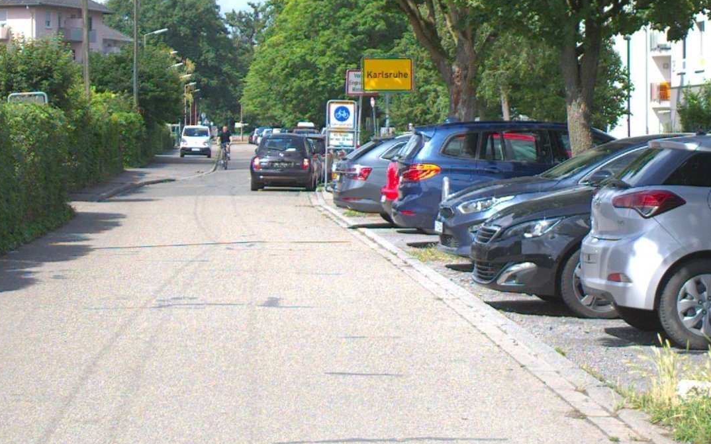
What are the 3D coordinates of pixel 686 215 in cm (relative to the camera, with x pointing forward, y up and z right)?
(1518, 5, 220)

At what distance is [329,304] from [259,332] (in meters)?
2.75

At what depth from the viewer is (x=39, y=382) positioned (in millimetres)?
13181

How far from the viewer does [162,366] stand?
14.3m

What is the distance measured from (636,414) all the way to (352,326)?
5.67 meters

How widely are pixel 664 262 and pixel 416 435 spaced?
4.47 meters

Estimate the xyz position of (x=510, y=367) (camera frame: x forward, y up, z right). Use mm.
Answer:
(14573, -920, 989)

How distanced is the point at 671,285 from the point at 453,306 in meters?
4.17

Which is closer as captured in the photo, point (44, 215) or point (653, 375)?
point (653, 375)

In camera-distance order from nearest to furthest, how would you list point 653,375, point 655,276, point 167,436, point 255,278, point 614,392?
point 167,436
point 614,392
point 653,375
point 655,276
point 255,278

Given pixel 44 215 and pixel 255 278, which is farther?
pixel 44 215

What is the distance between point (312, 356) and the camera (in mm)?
15065

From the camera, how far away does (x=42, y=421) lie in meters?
11.5

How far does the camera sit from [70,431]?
1124cm

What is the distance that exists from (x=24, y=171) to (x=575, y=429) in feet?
53.2

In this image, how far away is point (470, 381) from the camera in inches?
538

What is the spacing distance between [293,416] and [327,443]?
40.5 inches

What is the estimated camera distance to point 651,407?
39.2 feet

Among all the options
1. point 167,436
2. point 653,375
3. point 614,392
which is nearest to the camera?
point 167,436

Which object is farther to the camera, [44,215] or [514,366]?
[44,215]

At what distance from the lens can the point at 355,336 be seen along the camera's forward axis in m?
16.5

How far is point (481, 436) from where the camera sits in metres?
11.3

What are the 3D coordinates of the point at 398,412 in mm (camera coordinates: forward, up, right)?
(12177, -1009, 232)
